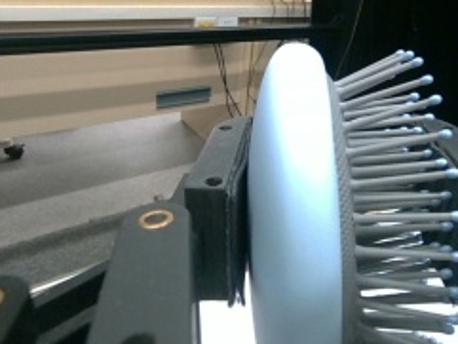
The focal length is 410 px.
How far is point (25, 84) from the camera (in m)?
1.190
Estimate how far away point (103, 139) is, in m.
1.894
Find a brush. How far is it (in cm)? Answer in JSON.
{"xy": [331, 236], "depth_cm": 7.2}
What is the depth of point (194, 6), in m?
1.352
